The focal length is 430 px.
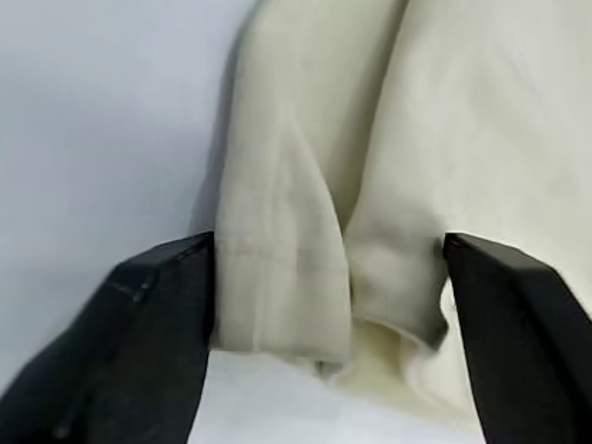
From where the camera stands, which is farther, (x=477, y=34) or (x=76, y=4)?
(x=477, y=34)

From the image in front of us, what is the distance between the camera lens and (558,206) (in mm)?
129

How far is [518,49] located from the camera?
0.122m

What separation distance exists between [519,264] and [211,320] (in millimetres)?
57

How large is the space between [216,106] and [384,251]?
0.157 ft

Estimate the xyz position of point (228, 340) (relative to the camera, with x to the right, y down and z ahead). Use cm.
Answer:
(-1.3, 2.3, 8.7)

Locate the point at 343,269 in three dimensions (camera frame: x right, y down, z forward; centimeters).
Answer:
(1.0, 1.0, 8.9)

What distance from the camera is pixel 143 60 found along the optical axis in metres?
0.090

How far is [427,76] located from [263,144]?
0.154ft

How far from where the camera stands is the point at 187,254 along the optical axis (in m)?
0.075

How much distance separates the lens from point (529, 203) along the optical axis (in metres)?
0.124

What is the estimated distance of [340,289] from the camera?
8.9 centimetres

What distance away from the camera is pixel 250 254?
0.284ft

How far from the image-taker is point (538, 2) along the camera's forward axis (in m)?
0.128

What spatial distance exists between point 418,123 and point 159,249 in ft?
0.212

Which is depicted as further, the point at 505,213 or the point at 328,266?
the point at 505,213

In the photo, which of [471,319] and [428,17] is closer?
[471,319]

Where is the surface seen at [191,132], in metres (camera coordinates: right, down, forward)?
(-0.021, -0.019, 0.093)

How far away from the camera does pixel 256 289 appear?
87 mm

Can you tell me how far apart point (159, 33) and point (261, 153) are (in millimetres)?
32

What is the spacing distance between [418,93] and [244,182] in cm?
4.9
